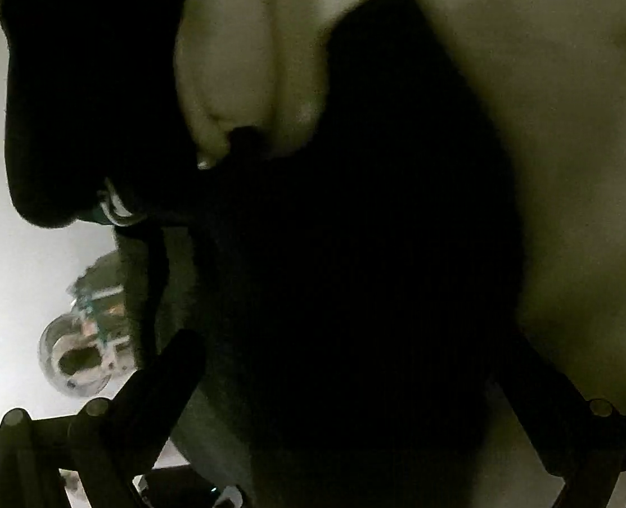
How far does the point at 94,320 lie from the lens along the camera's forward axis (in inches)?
53.83

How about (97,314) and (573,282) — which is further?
(97,314)

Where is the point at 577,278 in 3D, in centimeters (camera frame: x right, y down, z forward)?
(6.7, 0.7, 6.9)

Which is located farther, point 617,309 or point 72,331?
point 72,331

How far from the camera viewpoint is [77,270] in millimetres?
1466

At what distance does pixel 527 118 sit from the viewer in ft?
0.228

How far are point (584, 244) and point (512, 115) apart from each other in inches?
1.49

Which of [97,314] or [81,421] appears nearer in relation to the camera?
[81,421]

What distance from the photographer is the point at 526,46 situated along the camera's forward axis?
0.206 ft

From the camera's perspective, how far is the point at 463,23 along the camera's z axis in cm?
7.2

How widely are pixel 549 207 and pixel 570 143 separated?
1.7 centimetres

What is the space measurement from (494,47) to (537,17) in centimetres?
1.5

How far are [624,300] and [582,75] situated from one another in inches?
2.23

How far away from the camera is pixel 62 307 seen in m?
1.400

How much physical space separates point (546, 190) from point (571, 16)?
0.152 ft

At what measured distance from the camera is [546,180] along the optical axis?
70mm

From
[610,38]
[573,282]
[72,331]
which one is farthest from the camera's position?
[72,331]

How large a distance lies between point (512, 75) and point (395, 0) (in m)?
0.044

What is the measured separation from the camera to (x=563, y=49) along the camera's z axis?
0.056 metres

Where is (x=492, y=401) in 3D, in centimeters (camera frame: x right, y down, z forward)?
(5.2, 4.5, 8.7)

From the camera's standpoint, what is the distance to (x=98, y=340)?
4.556 feet

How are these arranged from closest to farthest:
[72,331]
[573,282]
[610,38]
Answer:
[610,38], [573,282], [72,331]

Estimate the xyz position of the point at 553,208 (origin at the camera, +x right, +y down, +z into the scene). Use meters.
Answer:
(0.059, -0.011, 0.071)
